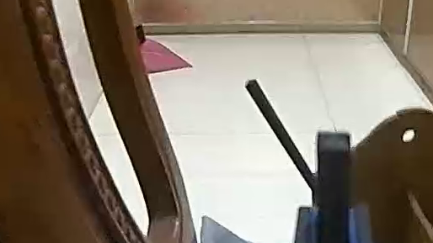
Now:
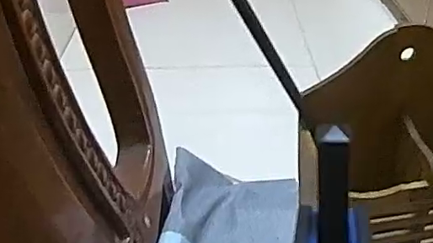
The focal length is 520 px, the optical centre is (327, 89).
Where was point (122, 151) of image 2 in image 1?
[153, 222]
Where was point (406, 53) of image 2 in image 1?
[407, 135]
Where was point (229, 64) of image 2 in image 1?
[253, 129]
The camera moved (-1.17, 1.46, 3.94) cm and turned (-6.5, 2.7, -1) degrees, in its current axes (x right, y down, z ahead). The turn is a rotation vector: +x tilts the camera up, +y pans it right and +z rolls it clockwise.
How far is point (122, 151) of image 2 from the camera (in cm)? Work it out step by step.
Same point in image 1: (153, 222)
Lens distortion: too large to triangulate
Depth ≈ 36.5 cm
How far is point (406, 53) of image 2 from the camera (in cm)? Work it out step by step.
Same point in image 1: (407, 135)
Lens distortion: small
Corrected for the turn = (407, 135) rotated by (6.5, -2.7, 1) degrees = (382, 77)
Parallax in x = 382 − 406 = -24 px
Pixels from centre = 382 − 327 = 55 px
Depth = (focal length × move right − pixels from centre × move ahead) / parallax = (520 × (-1.17) − 55 × 3.94) / (-24) = (-608.4 − 216.7) / (-24) = -825.1 / (-24) = 34.4 cm
